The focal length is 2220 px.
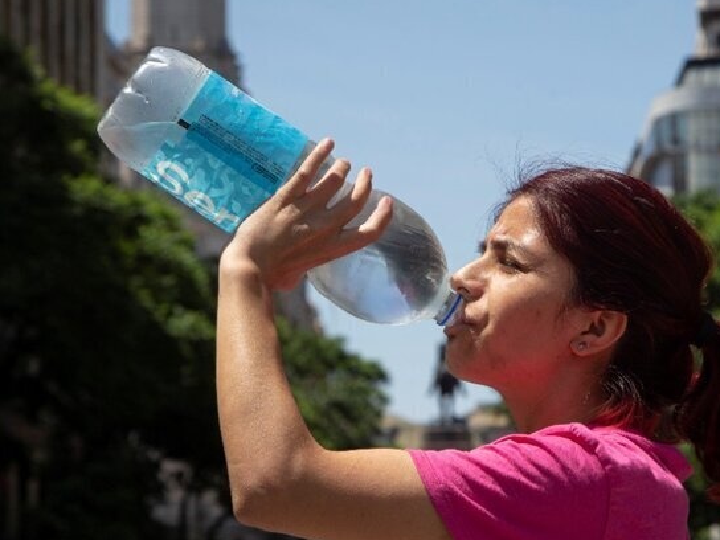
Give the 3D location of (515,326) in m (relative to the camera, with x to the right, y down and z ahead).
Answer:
(0.19, 0.07, 2.74)

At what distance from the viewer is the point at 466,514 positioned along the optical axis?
8.06 feet

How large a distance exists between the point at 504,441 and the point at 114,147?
104cm

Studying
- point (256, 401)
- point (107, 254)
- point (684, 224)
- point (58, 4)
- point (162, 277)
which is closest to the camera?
point (256, 401)

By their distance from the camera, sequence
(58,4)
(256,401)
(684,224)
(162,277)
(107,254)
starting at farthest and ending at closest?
1. (58,4)
2. (162,277)
3. (107,254)
4. (684,224)
5. (256,401)

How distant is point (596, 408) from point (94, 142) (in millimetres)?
36826

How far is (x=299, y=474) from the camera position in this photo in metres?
2.39

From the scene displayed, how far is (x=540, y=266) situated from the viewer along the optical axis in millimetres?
2779

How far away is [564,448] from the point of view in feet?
8.31

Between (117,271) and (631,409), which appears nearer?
(631,409)

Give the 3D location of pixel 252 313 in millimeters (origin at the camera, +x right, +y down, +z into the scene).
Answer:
(-124, 49, 2549)

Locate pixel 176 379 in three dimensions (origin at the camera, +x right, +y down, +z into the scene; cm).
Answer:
(-352, 210, 4270)

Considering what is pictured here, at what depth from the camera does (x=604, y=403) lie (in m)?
2.80

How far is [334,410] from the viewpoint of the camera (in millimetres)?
79208

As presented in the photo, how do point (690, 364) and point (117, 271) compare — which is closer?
point (690, 364)

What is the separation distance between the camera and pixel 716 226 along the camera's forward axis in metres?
50.8

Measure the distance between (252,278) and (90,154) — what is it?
36.4 metres

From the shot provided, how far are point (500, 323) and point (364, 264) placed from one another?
73 centimetres

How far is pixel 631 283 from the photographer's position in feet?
9.17

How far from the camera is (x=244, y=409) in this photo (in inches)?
96.5

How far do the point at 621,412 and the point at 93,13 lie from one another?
2981 inches

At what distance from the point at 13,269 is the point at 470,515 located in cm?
3134

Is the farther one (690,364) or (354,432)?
(354,432)
